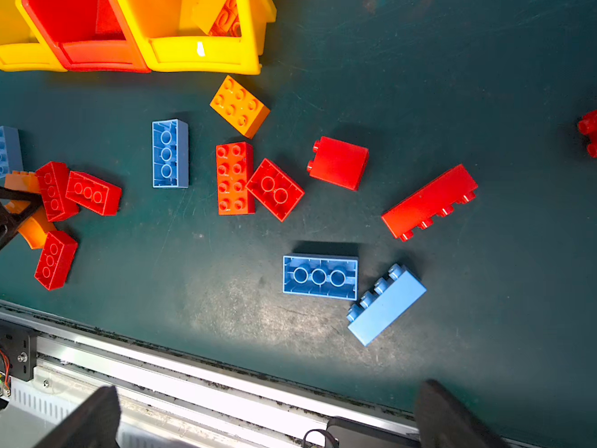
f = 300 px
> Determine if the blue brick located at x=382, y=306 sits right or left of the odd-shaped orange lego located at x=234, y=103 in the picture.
right
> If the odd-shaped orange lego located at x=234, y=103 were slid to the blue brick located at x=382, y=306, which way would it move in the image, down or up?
down
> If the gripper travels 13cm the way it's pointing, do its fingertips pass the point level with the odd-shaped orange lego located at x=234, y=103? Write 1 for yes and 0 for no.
0
